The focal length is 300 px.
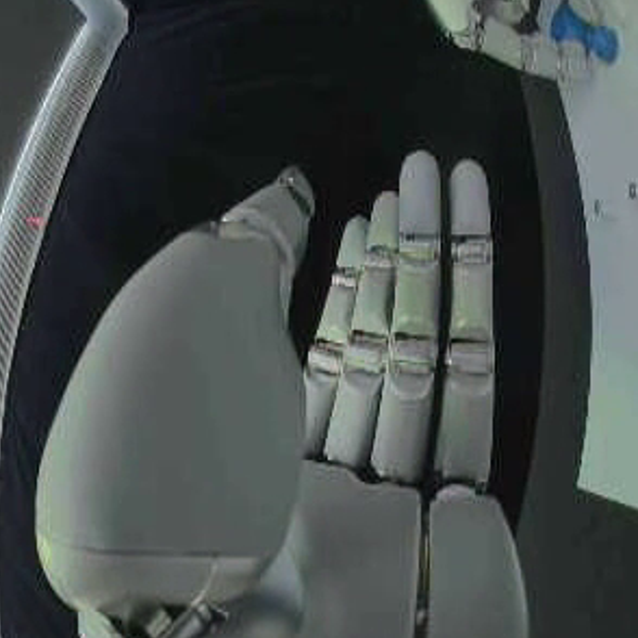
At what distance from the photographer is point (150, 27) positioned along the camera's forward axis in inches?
34.13

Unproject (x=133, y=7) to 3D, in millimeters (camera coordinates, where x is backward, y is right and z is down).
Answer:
(-914, -868, -1240)

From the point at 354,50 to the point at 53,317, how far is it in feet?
3.419

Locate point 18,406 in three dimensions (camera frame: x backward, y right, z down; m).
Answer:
(-0.620, -0.968, 0.269)

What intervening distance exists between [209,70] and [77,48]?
769 mm

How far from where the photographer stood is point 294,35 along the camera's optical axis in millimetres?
651

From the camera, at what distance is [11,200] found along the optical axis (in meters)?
0.625

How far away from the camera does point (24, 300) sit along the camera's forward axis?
698mm

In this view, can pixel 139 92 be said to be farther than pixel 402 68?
Yes

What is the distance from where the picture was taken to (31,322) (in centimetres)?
67.1

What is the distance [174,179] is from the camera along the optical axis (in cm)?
63.5

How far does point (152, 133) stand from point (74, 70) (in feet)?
2.121

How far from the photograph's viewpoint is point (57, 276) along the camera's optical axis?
67.2cm

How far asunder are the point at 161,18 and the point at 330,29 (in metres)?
0.847

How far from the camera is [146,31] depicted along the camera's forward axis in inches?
34.23

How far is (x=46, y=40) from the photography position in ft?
2.007

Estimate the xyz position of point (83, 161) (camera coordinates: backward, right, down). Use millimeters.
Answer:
(-764, -835, -449)

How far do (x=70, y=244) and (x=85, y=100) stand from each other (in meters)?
0.586

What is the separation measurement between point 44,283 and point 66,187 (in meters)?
0.307
